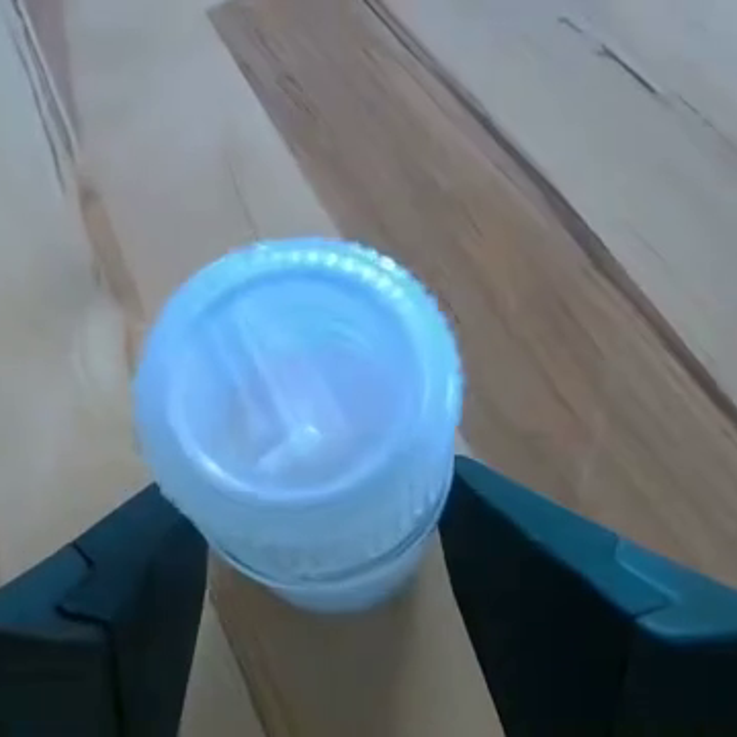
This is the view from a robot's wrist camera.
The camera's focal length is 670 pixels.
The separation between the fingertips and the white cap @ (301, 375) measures 4 cm.
